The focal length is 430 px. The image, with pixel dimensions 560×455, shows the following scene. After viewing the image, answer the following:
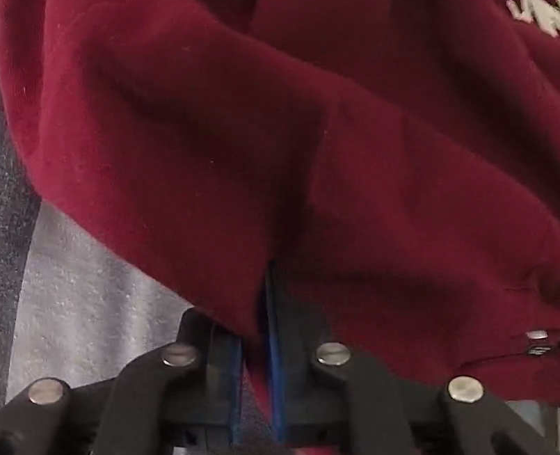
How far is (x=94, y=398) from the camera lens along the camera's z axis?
0.07 m

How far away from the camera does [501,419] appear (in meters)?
0.07

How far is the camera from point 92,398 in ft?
0.25

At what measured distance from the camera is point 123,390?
0.07 m

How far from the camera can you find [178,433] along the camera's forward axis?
0.08m

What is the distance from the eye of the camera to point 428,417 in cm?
7.5

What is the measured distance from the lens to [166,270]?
4.25 inches

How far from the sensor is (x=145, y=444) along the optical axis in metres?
0.06

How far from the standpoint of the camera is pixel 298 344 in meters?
0.09

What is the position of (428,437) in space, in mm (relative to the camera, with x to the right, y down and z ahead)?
(29, 42, 76)

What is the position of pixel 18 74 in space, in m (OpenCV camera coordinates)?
(-0.085, -0.048, 0.115)

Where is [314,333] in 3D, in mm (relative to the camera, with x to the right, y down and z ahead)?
(8, 24, 95)

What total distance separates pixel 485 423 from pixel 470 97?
16.6cm
